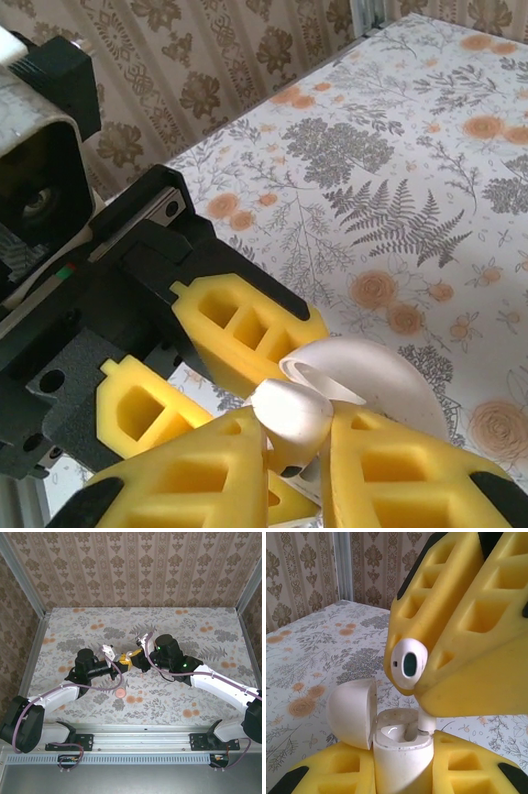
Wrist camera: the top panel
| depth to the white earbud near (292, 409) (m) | 0.077 |
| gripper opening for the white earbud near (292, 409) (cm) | 1.3 |
